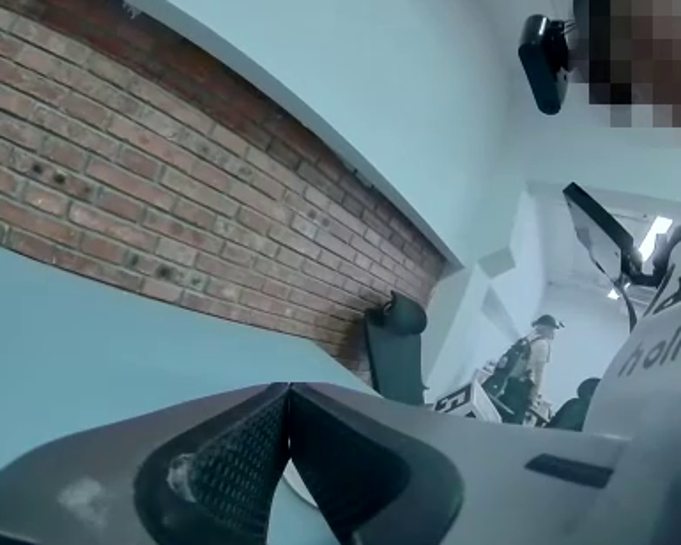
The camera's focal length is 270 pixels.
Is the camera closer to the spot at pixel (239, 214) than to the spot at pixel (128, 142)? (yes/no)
no
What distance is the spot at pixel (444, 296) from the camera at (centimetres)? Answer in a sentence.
The picture puts the spot at pixel (444, 296) at a depth of 171.2 cm.
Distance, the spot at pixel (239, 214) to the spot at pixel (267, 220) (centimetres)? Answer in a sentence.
Between the spot at pixel (239, 214) and the spot at pixel (267, 220), the distance is 9.9 cm.
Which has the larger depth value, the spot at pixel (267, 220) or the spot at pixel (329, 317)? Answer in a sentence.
Of the spot at pixel (267, 220) and the spot at pixel (329, 317), the camera is farther from the spot at pixel (329, 317).
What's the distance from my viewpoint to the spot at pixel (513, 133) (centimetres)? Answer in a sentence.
From the viewpoint of this photo, the spot at pixel (513, 133) is 172.1 cm away.
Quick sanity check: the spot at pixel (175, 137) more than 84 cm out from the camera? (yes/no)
no
